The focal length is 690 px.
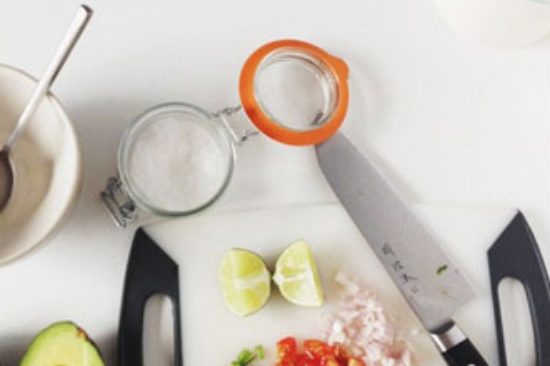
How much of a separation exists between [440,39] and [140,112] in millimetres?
336

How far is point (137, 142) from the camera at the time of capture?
688mm

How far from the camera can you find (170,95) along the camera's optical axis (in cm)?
73

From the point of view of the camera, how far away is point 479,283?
2.46 feet

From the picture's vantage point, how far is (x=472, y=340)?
74cm

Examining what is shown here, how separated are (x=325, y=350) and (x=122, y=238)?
0.24m

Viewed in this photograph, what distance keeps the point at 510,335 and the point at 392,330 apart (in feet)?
0.45

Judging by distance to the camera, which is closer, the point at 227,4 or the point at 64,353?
the point at 64,353

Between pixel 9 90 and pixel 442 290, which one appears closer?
pixel 9 90

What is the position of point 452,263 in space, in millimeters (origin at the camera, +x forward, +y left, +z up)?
(736, -186, -86)

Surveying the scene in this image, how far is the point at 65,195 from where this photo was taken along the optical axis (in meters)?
0.60

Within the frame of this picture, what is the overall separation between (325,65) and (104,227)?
29 centimetres

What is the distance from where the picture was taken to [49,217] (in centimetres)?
61

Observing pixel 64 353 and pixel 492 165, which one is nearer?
pixel 64 353

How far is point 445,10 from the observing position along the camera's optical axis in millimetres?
767

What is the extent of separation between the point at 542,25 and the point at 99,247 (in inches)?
20.0

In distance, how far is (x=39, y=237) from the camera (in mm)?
588

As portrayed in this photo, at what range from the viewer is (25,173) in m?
0.66

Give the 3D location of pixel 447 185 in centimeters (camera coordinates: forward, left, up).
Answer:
(76, -19, 0)

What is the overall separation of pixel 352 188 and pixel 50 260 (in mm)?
323

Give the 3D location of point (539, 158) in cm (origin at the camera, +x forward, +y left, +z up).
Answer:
(77, -28, 3)
